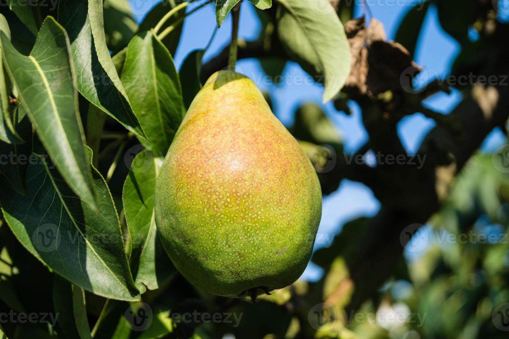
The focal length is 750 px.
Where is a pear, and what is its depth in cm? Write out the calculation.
Location: (236, 195)
Edges: (222, 71), (254, 301)
Apparent span = √((254 − 222)² + (301 − 71)²) = 232 px
True span ≈ 9.4 cm
Depth = focal length × true span ÷ apparent span = 750 × 9.4 ÷ 232 = 30.4 cm
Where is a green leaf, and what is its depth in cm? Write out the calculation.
Location: (144, 223)
Edges: (138, 154), (151, 289)
Apparent span = √((151 − 138)² + (289 − 154)²) = 136 px
True span ≈ 6.0 cm
Depth = focal length × true span ÷ apparent span = 750 × 6.0 ÷ 136 = 33.1 cm
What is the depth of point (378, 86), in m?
0.402
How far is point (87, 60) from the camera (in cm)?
31.8
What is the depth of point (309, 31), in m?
0.361
